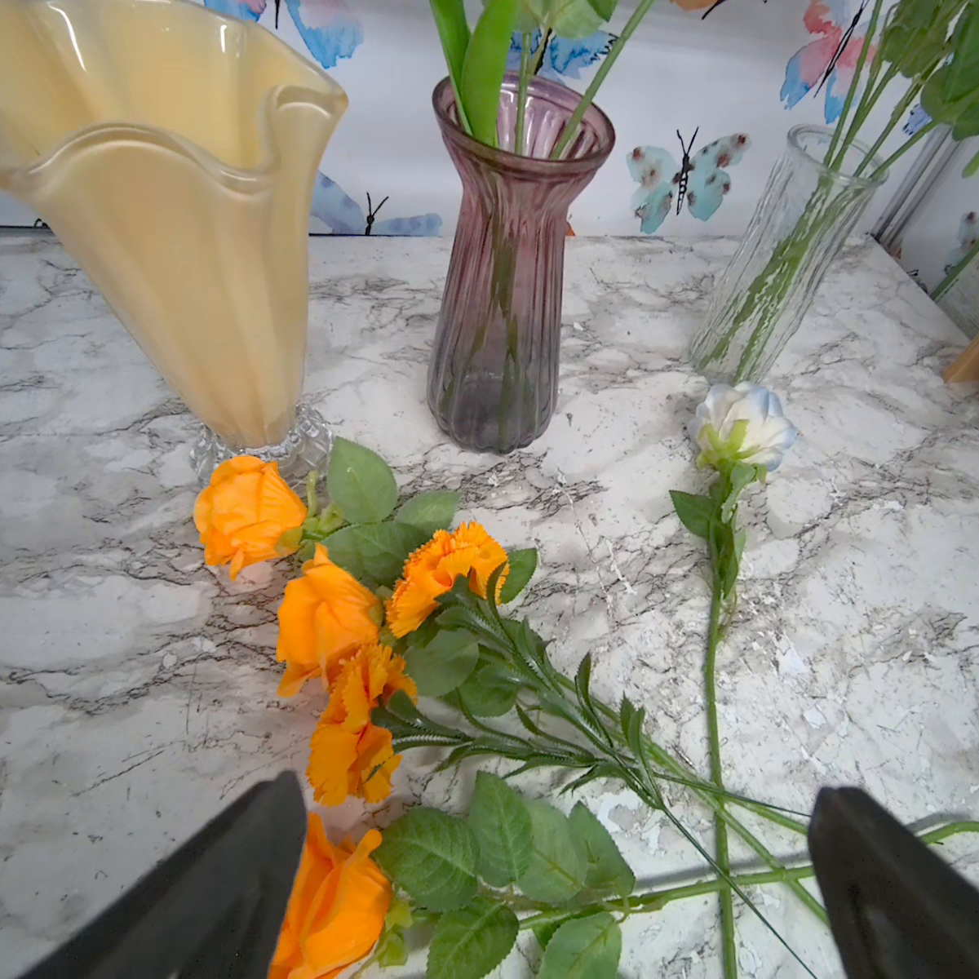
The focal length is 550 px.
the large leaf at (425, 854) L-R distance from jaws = 2.4 inches to the left
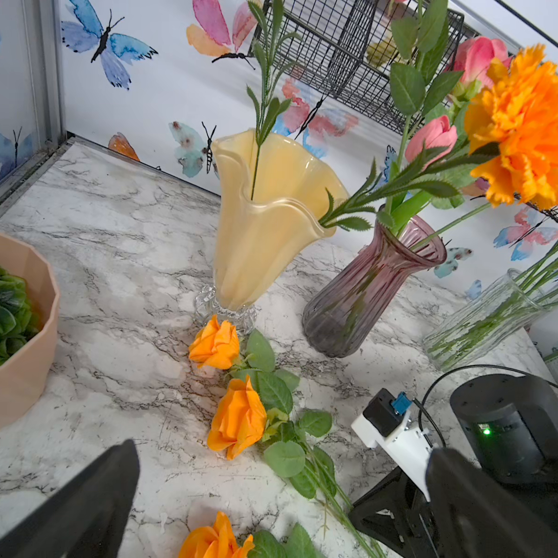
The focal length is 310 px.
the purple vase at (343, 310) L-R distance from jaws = 3.4 inches to the right
